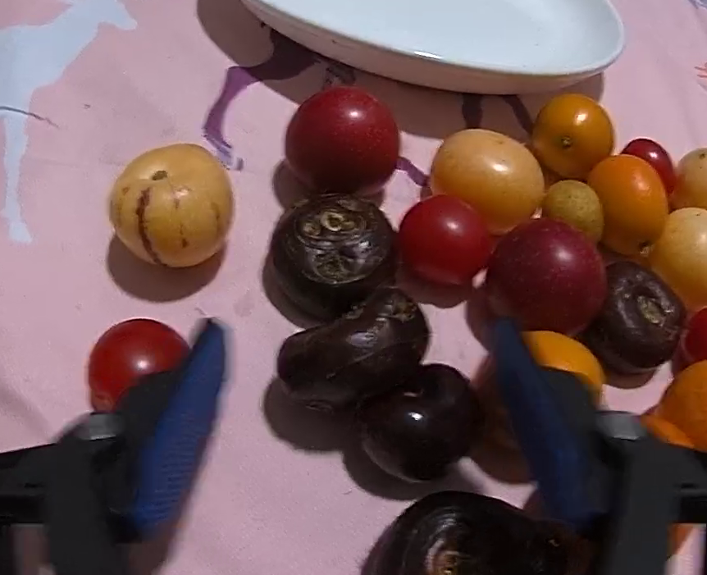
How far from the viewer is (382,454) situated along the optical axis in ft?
0.394

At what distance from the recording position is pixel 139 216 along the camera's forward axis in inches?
5.20

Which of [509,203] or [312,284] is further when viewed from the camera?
[509,203]

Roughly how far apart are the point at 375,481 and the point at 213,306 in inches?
2.81

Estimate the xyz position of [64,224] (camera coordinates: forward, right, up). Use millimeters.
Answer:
(156, -102, 19)

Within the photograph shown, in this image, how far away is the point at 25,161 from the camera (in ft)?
0.545

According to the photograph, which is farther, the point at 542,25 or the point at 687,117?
the point at 542,25

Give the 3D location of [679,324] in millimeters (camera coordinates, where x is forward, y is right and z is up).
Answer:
(153, 116, -18)

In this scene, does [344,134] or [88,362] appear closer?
[88,362]

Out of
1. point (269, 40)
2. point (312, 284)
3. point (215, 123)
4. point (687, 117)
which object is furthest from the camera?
point (687, 117)

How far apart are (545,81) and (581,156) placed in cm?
4.0

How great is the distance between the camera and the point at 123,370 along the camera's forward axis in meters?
0.112

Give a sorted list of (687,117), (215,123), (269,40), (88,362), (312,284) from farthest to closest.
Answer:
(687,117) > (269,40) > (215,123) > (312,284) > (88,362)

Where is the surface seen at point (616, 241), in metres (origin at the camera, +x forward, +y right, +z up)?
(0.177, 0.102, 0.015)

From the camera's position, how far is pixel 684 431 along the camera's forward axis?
119 mm

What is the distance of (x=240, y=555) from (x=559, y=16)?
1.130ft

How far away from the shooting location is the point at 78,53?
204mm

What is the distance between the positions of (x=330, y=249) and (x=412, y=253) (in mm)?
28

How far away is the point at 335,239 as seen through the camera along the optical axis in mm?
148

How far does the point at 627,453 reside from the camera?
0.238 feet

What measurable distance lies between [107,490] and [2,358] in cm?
8.5

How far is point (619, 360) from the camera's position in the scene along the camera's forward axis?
15.2 centimetres

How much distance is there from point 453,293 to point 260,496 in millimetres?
90
